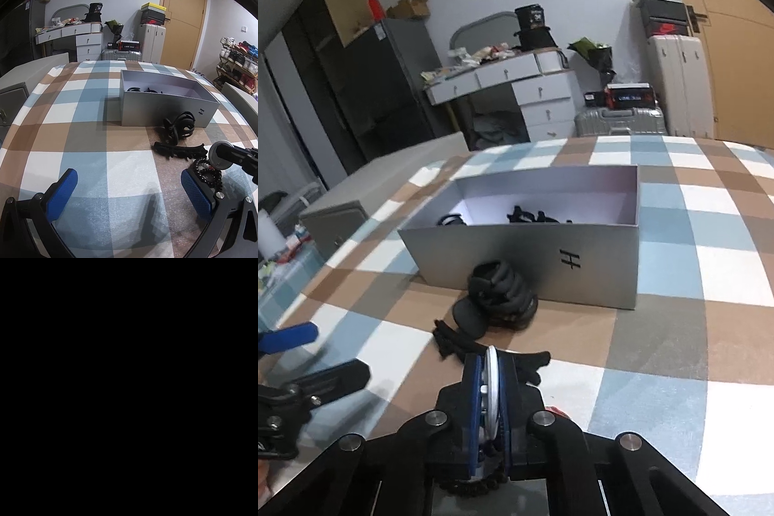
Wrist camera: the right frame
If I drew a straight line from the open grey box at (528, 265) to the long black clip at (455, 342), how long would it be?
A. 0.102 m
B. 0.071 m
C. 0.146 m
B
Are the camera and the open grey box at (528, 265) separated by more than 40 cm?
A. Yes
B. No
B
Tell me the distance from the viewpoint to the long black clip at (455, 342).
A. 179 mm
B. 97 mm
A
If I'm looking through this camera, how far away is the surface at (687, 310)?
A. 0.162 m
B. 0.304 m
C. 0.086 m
A
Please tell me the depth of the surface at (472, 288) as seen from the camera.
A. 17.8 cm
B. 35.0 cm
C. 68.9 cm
A
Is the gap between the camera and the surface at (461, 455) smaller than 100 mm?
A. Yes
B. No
A
